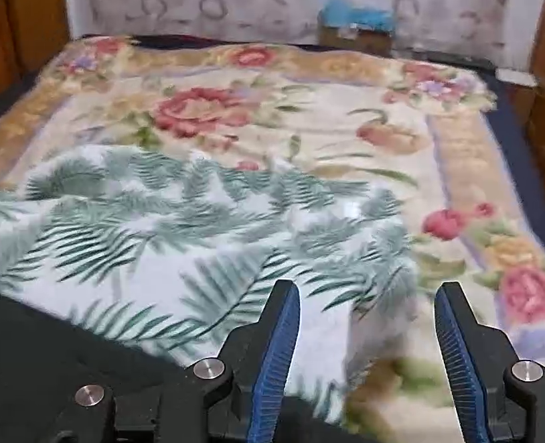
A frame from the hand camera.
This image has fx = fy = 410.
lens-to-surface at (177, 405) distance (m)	0.073
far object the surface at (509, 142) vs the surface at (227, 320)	surface at (509, 142)
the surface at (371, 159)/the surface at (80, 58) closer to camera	surface at (371, 159)
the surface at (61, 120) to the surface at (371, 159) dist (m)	0.817
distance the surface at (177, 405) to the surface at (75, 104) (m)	1.193
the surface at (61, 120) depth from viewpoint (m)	0.994
